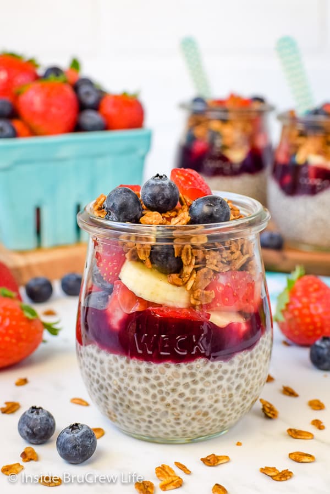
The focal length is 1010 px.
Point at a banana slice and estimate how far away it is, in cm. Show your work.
Position in the image: (153, 285)
Edge pixels: (121, 269), (189, 304)
Size in the image = sqrt((189 - 121)**2 + (304 - 269)**2) = 76 px
Real size ~ 3.0 cm
Distance from the camera = focal length * real size / size in the image = 1010 * 3.0 / 76 = 39.9 cm
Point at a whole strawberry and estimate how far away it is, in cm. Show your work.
Position in the image: (48, 107)
Edge pixels: (18, 96), (76, 117)
Size in the image = sqrt((76 - 18)**2 + (117 - 96)**2) = 62 px
Real size ~ 3.7 cm
Distance from the camera = focal length * real size / size in the image = 1010 * 3.7 / 62 = 60.3 cm
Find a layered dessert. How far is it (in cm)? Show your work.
Position in the image: (173, 312)
Edge pixels: (164, 175), (180, 441)
Size in the image = sqrt((180 - 164)**2 + (441 - 175)**2) = 266 px
Real size ~ 10.6 cm
Distance from the camera = focal length * real size / size in the image = 1010 * 10.6 / 266 = 40.2 cm
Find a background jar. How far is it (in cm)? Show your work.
Position in the image: (228, 147)
Edge pixels: (181, 107), (265, 179)
Size in the image = sqrt((265 - 181)**2 + (179 - 107)**2) = 111 px
Real size ~ 7.2 cm
Distance from the camera = focal length * real size / size in the image = 1010 * 7.2 / 111 = 65.5 cm
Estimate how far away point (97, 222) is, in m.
0.403
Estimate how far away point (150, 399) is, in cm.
40.1
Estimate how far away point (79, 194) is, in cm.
62.3
